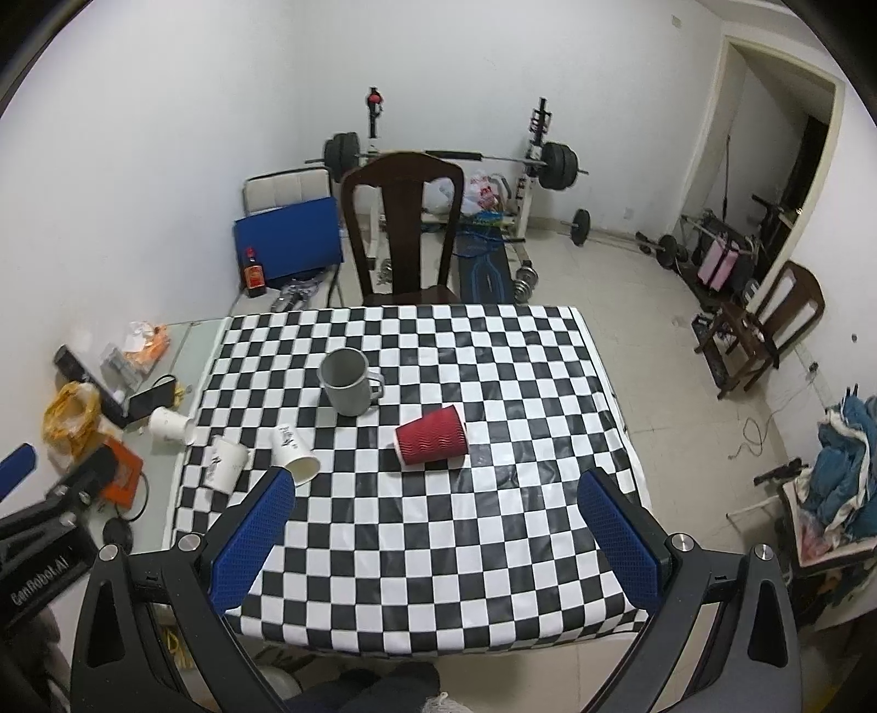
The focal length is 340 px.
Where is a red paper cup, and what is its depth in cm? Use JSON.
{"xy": [433, 436], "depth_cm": 50.7}
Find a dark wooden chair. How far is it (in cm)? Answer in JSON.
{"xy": [402, 224], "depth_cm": 110.0}
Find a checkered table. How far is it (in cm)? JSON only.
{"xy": [438, 538], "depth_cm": 47.7}
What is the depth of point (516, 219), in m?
2.129
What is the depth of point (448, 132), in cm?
180.5
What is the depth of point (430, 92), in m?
1.572
